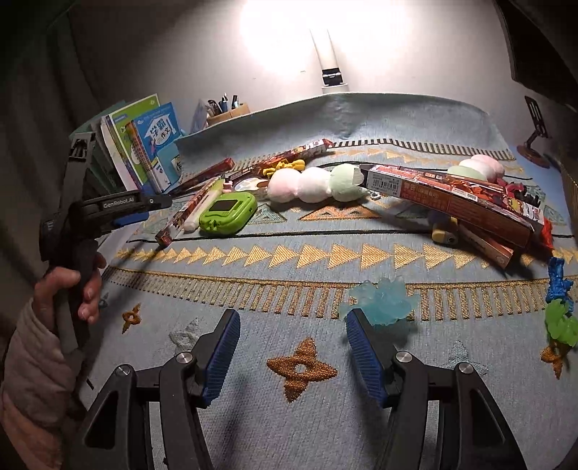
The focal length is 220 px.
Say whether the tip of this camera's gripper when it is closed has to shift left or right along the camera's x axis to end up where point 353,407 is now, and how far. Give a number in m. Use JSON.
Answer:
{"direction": "right", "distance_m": 0.034}

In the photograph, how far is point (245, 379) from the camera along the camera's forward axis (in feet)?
0.42

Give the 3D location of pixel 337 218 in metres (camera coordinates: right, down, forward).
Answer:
(0.046, -0.039, 0.219)

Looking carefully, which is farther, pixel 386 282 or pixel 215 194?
pixel 215 194

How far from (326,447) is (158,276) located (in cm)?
24.8

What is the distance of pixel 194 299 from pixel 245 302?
0.06 m

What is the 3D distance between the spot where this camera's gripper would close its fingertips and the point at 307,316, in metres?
0.03

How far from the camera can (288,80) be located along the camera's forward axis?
34.6cm

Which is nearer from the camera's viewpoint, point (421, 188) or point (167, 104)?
point (421, 188)

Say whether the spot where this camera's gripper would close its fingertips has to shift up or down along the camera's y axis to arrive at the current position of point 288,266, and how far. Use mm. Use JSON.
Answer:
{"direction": "up", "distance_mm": 28}

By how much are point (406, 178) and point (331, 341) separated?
0.464 ft

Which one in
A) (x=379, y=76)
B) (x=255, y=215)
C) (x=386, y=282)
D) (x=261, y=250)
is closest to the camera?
(x=386, y=282)

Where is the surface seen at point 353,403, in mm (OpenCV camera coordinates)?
(35, 83, 103)

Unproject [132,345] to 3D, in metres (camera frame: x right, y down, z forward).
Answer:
(-0.161, 0.090, 0.171)

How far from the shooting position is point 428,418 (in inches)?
3.20

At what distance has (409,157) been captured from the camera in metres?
0.27

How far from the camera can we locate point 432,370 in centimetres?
6.7

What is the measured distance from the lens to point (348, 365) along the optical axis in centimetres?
12.1

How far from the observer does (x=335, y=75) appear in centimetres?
26.6

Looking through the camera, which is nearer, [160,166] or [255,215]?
[255,215]

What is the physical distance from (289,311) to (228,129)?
1.206 feet

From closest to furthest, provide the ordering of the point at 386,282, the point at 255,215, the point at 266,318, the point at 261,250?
the point at 386,282, the point at 266,318, the point at 261,250, the point at 255,215

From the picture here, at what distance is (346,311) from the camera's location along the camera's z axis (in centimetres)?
14.4

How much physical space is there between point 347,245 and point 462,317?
0.374 ft

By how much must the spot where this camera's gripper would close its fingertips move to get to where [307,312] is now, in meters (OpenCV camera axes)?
(0.010, 0.003, 0.025)

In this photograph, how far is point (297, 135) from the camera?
355 mm

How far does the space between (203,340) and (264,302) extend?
3.31 inches
